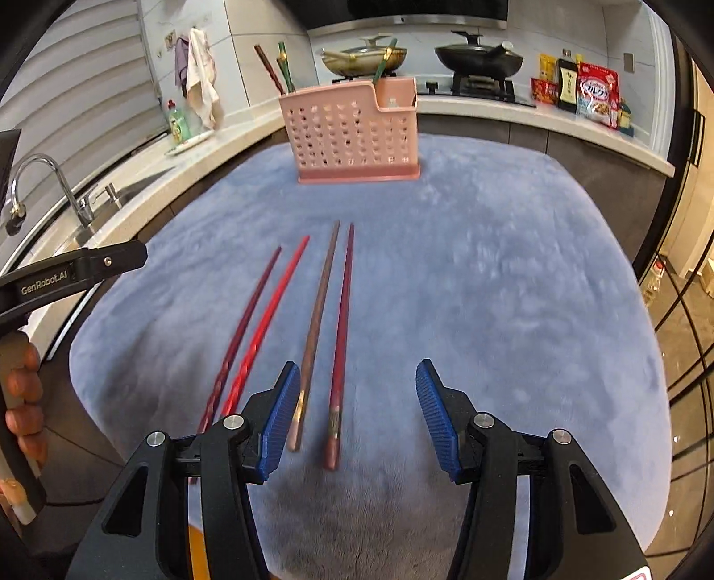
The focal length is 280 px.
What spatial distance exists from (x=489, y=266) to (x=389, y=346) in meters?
0.12

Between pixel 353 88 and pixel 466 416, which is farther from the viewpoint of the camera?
pixel 353 88

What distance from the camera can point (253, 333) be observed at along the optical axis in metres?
0.21

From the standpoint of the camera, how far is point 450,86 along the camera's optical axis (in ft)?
2.70

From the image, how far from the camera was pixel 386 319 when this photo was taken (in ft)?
0.68

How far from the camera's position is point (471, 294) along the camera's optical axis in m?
0.21

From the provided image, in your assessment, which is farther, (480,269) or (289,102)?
(289,102)

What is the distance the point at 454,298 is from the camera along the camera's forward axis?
212mm

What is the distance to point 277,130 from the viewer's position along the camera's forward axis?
2.317 ft

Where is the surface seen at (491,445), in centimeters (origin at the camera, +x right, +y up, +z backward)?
(3.8, -4.1, -6.4)

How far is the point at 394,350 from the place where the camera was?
19.0 centimetres

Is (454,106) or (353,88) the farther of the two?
(454,106)

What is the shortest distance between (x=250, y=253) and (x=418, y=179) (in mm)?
246

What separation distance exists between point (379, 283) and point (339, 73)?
977 mm

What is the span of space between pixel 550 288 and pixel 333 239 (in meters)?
0.22

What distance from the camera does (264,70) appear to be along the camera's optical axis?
71.7 centimetres

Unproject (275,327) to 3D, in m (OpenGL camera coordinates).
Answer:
(-0.067, -0.022, -0.215)
